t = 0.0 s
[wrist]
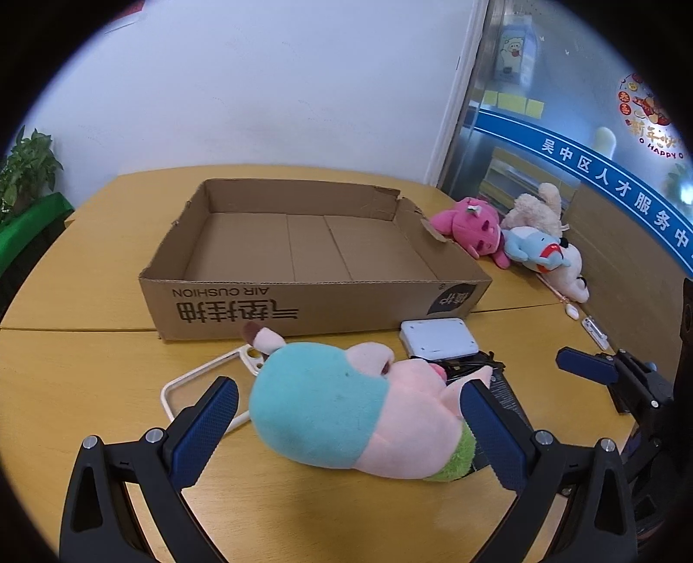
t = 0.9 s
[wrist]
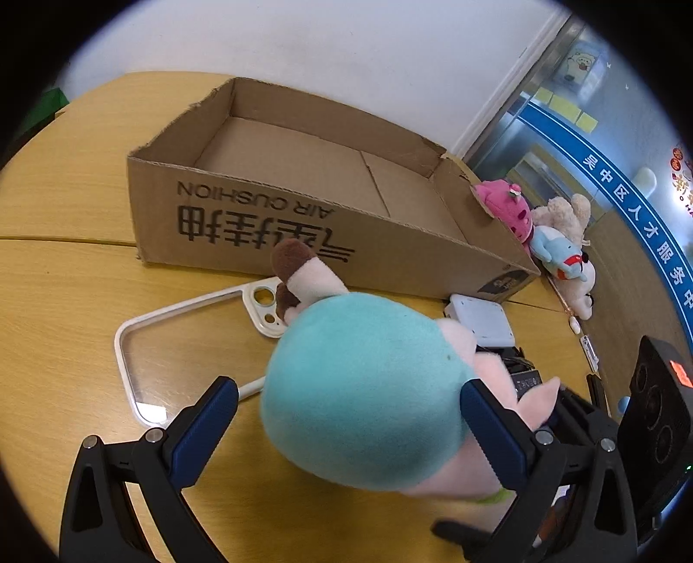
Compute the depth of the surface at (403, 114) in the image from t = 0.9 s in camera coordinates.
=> The range from the camera to the surface at (403, 114) in the image from t = 0.9 s is 799 millimetres.
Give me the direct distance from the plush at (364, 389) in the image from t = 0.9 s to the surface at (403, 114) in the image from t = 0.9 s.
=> Straight-line distance, the plush at (364, 389) in the image from t = 0.9 s to the surface at (403, 114) in the image from t = 0.9 s: 1021 millimetres.
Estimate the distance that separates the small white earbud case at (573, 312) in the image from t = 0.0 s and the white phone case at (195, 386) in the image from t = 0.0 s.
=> The distance separating the small white earbud case at (573, 312) in the image from t = 0.0 s and the white phone case at (195, 386) in the image from t = 0.0 s is roughly 794 millimetres.
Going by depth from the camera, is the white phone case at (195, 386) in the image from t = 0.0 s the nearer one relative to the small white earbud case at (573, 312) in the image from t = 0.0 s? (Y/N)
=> Y.
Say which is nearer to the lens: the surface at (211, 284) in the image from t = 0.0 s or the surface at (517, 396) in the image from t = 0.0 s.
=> Of the two, the surface at (211, 284) in the image from t = 0.0 s and the surface at (517, 396) in the image from t = 0.0 s, the one nearest the camera is the surface at (211, 284) in the image from t = 0.0 s.
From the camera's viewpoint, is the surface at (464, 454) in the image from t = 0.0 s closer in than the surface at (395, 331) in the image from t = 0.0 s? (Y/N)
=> Y.
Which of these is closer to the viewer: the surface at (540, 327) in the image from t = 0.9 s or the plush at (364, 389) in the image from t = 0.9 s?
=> Looking at the surface at (540, 327) in the image from t = 0.9 s and the plush at (364, 389) in the image from t = 0.9 s, the camera sits closer to the plush at (364, 389) in the image from t = 0.9 s.
